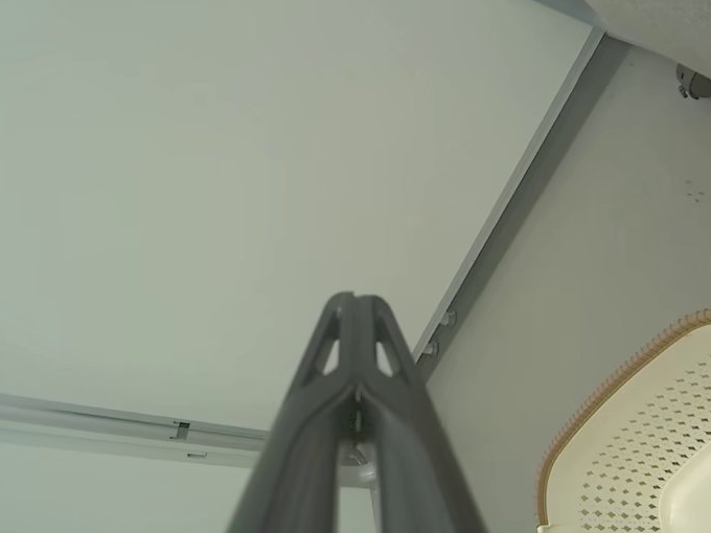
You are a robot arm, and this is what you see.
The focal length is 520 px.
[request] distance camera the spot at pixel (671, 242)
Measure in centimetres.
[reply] 64.3
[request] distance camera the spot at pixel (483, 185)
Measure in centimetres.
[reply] 87.2
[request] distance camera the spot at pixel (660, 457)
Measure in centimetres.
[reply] 52.9
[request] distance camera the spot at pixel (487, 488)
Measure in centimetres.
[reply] 86.1
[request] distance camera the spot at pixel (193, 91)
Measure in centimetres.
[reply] 74.4
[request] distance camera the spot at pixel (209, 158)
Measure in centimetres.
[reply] 80.0
